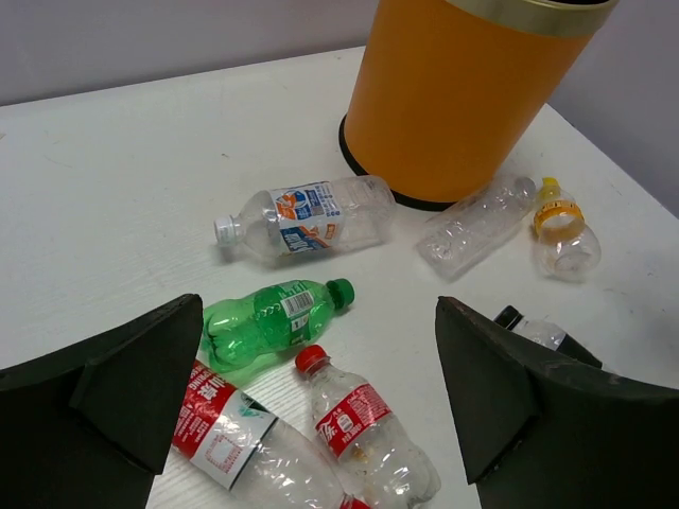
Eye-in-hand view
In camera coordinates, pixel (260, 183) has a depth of 52.0 cm.
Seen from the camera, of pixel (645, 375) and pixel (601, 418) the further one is pixel (645, 375).
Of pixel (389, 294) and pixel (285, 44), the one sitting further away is pixel (285, 44).
